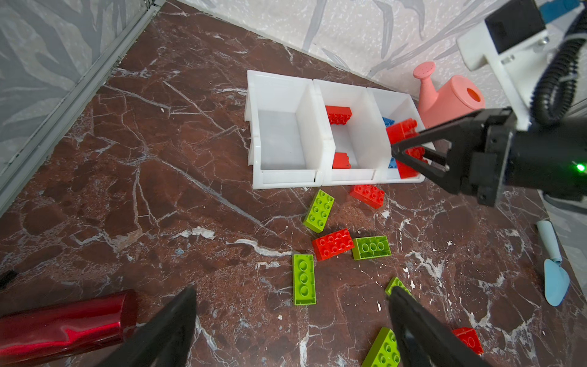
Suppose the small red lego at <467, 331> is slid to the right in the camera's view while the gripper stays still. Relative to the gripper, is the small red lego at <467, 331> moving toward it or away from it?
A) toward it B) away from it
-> B
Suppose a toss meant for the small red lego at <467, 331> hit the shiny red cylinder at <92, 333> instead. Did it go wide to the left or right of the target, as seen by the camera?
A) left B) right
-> A
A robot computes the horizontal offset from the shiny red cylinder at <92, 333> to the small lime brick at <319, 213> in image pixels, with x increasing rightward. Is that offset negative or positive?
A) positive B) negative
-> A
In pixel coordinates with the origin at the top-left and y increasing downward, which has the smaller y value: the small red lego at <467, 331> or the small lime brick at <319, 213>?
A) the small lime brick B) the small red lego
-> A
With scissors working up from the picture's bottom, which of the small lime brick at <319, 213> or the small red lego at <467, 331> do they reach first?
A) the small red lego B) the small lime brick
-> A
